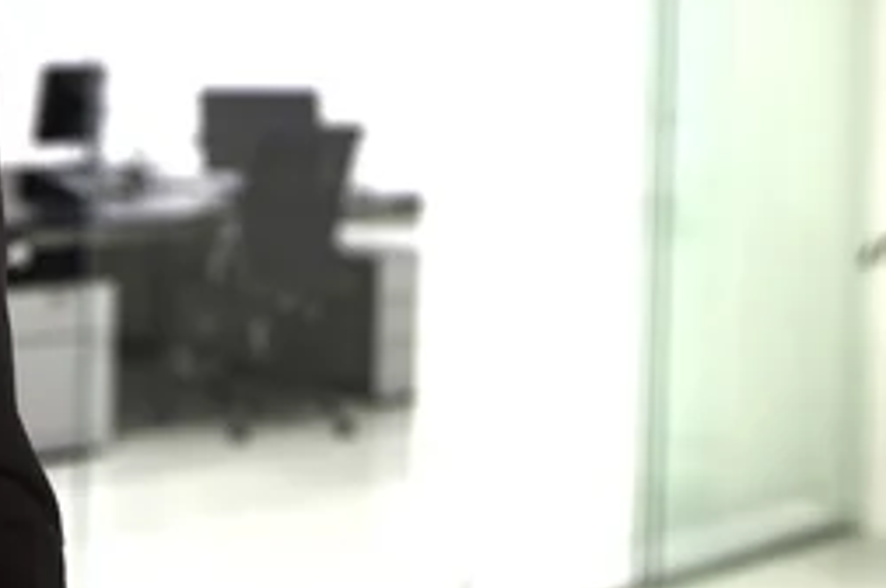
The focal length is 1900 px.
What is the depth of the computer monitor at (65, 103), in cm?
378.7
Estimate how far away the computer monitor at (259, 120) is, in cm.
402.0
